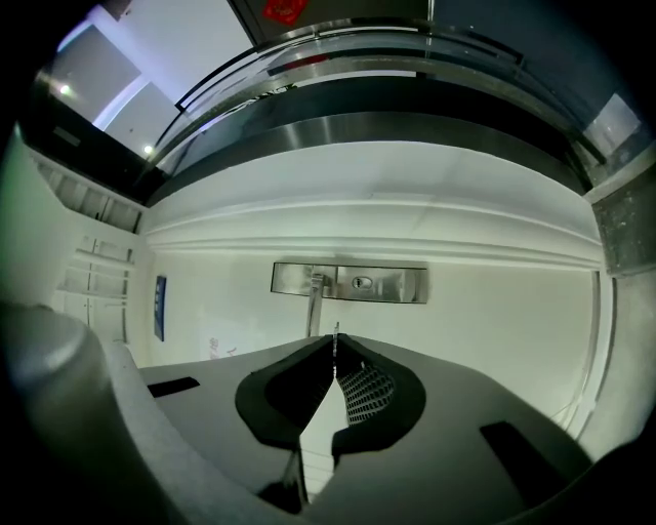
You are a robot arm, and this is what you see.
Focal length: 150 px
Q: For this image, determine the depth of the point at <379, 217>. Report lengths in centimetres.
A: 26.8 cm
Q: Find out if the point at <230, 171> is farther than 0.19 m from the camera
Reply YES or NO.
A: YES
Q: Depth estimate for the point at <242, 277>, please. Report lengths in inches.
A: 14.7 in
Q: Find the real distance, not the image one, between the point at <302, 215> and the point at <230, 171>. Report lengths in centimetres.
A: 38.7 cm
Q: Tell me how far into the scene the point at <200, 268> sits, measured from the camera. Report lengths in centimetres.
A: 42.8 cm
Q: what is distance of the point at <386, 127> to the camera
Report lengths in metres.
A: 0.285 m
